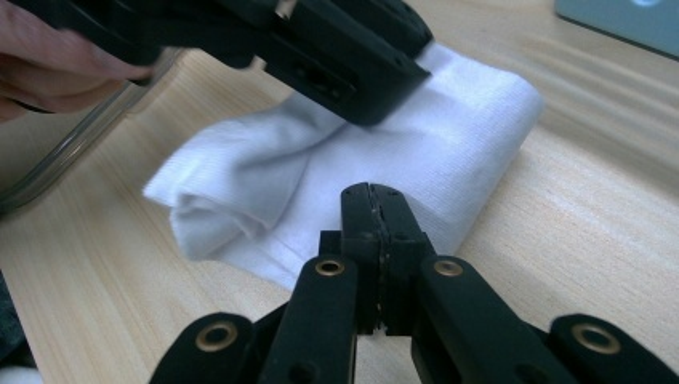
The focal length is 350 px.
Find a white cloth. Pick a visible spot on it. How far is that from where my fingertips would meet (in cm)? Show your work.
Where the fingertips would meet: pixel (366, 211), depth ≈ 11.2 cm
White cloth: pixel (249, 184), depth ≈ 9.8 cm
Ahead = object depth - fingertip depth = 9.8 - 11.2 = -1.4 cm
Right of the fingertips ≈ -3.4 cm
Down from the fingertips ≈ -0.8 cm
Straight-line distance = √(ahead² + right² + down²) = √((-1.4)² + (-3.4)² + (-0.8)²) = 3.8 cm
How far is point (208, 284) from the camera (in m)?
0.144
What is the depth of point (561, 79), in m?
0.132
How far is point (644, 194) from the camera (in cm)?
11.0
